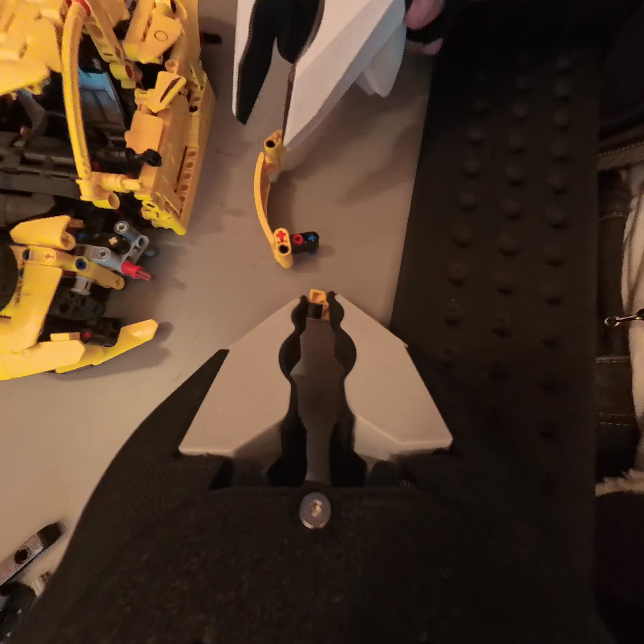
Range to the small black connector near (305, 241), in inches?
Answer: It's 5.7 inches away.
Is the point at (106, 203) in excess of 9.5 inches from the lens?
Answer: no
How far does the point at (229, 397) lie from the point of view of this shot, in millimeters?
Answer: About 77 millimeters.
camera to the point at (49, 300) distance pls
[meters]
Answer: It's 0.117 meters away.
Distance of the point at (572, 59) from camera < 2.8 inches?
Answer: no
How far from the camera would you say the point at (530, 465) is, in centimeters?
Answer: About 12.0 centimeters.
